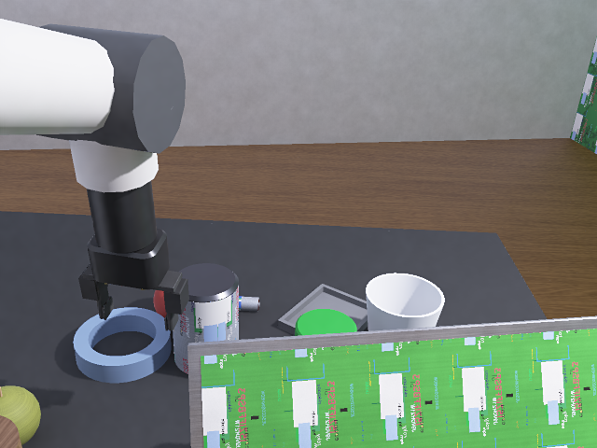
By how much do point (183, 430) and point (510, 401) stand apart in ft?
1.053

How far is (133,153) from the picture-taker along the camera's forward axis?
0.455 meters

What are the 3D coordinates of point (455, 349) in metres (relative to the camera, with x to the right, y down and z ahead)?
(0.121, 0.097, 0.471)

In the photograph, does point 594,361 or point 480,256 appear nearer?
point 594,361

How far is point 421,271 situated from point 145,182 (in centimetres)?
53.6

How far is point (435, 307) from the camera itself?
0.704 meters

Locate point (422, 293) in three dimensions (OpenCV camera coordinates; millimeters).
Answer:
(147, 82, 724)

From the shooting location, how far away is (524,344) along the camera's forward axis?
48.1 cm

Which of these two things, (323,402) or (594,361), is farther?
(594,361)

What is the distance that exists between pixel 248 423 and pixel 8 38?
11.60 inches

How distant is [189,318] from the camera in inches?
25.28

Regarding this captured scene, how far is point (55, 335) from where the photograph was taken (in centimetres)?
73.7

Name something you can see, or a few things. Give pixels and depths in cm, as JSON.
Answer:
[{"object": "can", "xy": [207, 309], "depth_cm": 63.5}]

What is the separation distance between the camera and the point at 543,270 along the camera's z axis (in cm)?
251.3

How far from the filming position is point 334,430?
17.82 inches

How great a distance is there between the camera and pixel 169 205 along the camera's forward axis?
9.451 feet

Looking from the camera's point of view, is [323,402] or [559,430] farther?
[559,430]

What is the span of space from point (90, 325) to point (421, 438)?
1.397 ft
